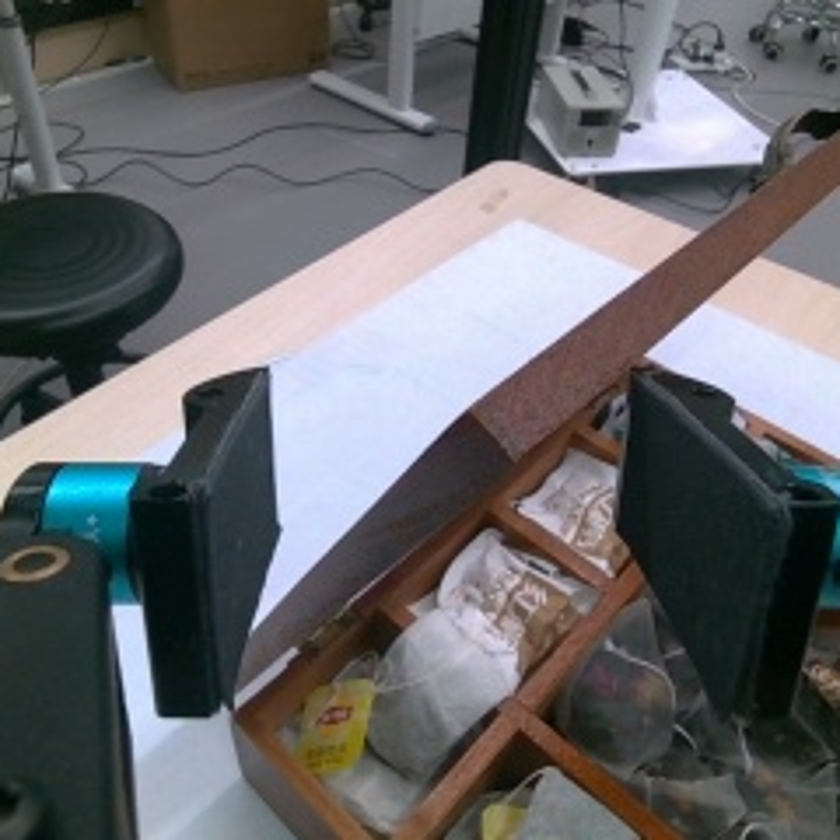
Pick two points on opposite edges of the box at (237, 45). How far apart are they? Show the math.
Real span ≈ 54.7 cm
Edge pixels: (152, 45), (327, 45)
Span in pixels = 327 - 152 = 175 px
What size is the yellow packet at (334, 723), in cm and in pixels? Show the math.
Real span ≈ 2.8 cm
Edge pixels: (329, 770), (340, 683)
Span in pixels = sqrt((340 - 329)^2 + (770 - 683)^2) = 88 px
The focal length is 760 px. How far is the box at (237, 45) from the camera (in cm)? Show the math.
Distance from the camera = focal length * real span / span in pixels = 760 * 54.7 / 175 = 237.6 cm
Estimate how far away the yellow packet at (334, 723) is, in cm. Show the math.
Distance from the camera = focal length * real span / span in pixels = 760 * 2.8 / 88 = 24.2 cm
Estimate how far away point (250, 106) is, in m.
2.275
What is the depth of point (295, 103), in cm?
229.9
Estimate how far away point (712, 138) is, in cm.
202.4
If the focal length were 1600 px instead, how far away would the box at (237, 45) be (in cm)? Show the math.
Distance from the camera = focal length * real span / span in pixels = 1600 * 54.7 / 175 = 500.1 cm
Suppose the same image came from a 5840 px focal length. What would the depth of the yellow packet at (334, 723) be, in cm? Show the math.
Distance from the camera = focal length * real span / span in pixels = 5840 * 2.8 / 88 = 185.8 cm
